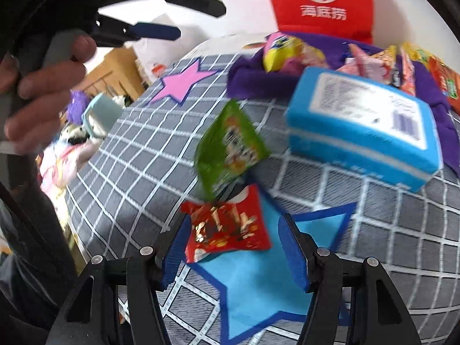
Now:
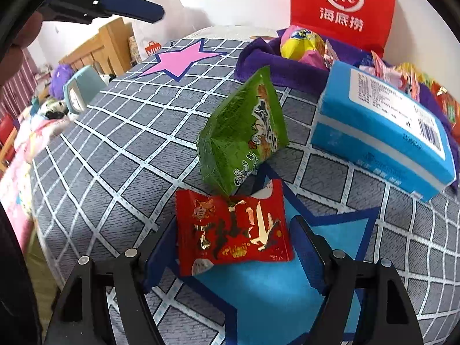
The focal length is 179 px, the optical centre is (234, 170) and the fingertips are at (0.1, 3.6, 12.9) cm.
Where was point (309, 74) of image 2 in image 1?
[288, 83]
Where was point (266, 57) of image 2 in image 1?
[249, 74]
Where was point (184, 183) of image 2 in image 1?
[189, 194]
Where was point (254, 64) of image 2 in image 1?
[241, 81]
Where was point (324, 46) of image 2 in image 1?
[302, 51]
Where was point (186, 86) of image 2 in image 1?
[188, 110]
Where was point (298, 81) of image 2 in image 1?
[280, 91]
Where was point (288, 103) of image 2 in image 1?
[273, 115]
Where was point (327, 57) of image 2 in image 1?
[305, 61]
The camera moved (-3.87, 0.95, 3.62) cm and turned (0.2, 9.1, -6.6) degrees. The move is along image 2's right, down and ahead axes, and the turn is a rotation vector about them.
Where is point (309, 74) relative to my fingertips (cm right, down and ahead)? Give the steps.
In image 1: (288, 83)
Lens distortion: too large to triangulate
Depth by eye ≈ 17.4 cm
Right of the camera ≈ 8.8 cm
Down from the camera ≈ -11.3 cm
From the fingertips = (right, down, depth) - fingertips = (8.8, -11.3, 17.4) - (0.1, 3.6, 12.9) = (8.7, -14.9, 4.5) cm
If I closed now, would that point be between the fingertips? no
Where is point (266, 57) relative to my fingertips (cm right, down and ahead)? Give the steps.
In image 1: (249, 74)
Lens distortion: noticeable, but triangulation still works here
Without the rotation = (249, 74) rotated by (-0.2, -9.1, 6.6) degrees = (231, 76)
Parallax in x = 231 - 266 = -35 px
Pixels from centre = 231 - 234 = -3 px
Depth = (focal length · move right - pixels from centre · move ahead) / parallax = (179 · (-3.87) - (-3) · 3.62) / (-35) = (-692.73 - (-10.86)) / (-35) = -681.87 / (-35) = 19.5 cm
Right of the camera ≈ 4.0 cm
Down from the camera ≈ -14.6 cm
From the fingertips = (right, down, depth) - fingertips = (4.0, -14.6, 19.5) - (0.1, 3.6, 12.9) = (3.9, -18.2, 6.6) cm
If I closed now, would that point be between the fingertips? no
